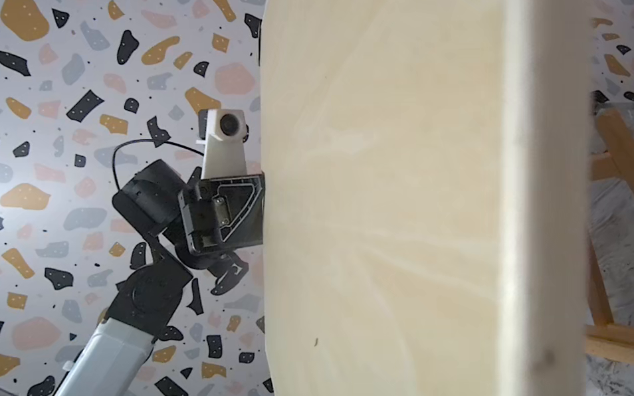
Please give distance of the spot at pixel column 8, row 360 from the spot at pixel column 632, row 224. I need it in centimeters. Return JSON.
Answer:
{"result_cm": 98.4}
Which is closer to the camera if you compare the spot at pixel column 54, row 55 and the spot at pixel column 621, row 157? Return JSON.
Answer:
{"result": "spot at pixel column 621, row 157"}
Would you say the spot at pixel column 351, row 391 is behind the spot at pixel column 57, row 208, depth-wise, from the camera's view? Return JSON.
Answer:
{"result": false}
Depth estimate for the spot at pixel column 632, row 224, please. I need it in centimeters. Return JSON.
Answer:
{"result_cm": 53.6}
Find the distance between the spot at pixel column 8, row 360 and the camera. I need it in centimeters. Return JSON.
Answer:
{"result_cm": 85.6}
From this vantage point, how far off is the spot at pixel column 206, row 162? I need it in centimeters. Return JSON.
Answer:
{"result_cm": 50.5}
